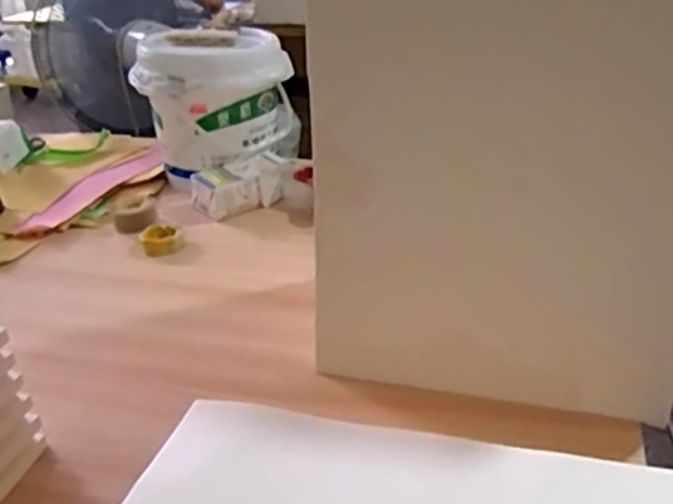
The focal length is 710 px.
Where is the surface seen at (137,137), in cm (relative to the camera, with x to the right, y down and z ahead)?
(-41.9, -24.2, 148.4)

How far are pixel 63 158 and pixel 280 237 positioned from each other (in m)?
0.499

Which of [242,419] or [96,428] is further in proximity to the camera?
[96,428]

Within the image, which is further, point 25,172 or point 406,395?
point 25,172

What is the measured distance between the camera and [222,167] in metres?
1.204

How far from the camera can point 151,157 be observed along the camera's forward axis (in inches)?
51.42

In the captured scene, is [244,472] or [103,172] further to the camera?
[103,172]

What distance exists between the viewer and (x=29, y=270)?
102.5cm

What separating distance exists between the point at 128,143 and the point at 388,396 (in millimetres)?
893

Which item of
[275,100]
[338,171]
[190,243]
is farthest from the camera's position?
[275,100]

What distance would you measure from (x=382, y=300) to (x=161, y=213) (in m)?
0.539

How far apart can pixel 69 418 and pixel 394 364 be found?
1.151ft

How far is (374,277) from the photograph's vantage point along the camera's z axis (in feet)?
2.511

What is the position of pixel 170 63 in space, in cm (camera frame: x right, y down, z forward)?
(-26.8, -30.5, 113.8)

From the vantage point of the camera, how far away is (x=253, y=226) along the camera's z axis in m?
1.147

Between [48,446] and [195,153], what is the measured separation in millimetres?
623

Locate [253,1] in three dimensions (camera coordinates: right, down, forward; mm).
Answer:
(-316, -949, 2673)

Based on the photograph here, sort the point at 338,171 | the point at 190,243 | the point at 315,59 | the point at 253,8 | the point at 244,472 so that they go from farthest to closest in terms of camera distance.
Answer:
the point at 253,8 → the point at 190,243 → the point at 338,171 → the point at 315,59 → the point at 244,472

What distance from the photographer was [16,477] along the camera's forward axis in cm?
65.6

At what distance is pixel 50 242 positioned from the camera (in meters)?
1.101

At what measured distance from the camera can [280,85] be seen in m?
1.202

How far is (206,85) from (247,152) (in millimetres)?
130

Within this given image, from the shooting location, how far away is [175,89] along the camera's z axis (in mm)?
1130
